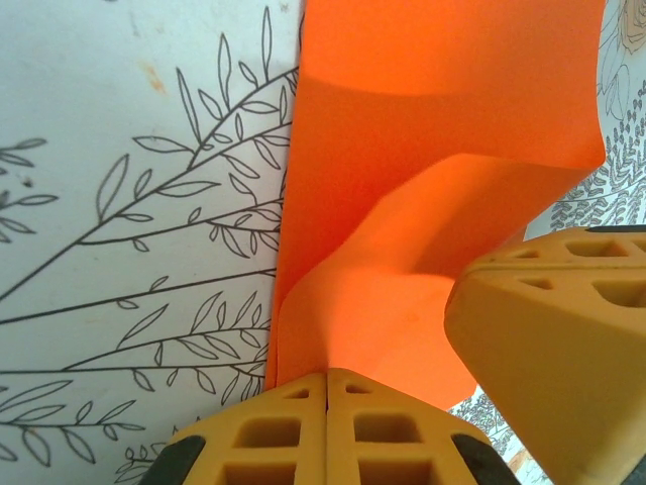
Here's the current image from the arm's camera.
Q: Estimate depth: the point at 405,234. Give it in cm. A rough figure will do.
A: 9 cm.
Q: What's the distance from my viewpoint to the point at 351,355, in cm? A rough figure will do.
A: 10 cm.
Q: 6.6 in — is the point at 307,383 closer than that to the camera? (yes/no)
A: Yes.
